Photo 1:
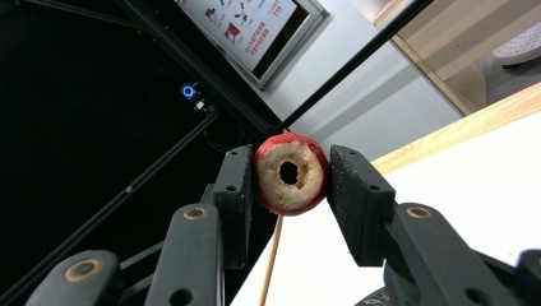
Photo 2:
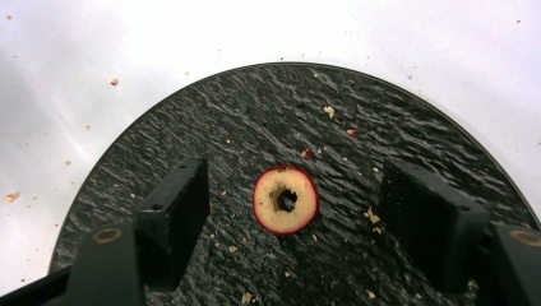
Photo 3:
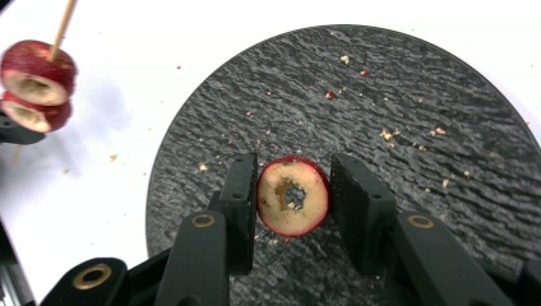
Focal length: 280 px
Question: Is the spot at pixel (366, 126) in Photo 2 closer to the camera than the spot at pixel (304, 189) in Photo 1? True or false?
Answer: false

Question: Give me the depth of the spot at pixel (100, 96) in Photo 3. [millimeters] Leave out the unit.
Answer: 246

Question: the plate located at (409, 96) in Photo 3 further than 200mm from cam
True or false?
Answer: false

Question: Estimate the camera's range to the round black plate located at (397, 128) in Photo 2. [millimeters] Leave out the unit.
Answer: 122

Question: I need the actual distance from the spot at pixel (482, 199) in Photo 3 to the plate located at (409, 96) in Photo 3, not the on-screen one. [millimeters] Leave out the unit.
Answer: 62

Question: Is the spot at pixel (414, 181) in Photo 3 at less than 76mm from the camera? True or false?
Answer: false

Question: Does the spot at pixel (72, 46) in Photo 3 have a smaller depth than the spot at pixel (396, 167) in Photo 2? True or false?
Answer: false

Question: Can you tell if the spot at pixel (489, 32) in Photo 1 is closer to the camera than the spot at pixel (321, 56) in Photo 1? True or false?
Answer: true

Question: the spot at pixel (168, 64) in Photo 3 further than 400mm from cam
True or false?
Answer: false

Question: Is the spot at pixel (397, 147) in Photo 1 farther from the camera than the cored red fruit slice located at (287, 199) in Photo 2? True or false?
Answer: true

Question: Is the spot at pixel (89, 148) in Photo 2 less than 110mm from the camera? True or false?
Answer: false

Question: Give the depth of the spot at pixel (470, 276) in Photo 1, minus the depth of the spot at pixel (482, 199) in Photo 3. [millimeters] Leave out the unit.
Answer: -81

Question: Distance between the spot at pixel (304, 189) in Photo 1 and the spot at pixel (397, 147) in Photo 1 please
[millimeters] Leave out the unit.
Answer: 1644

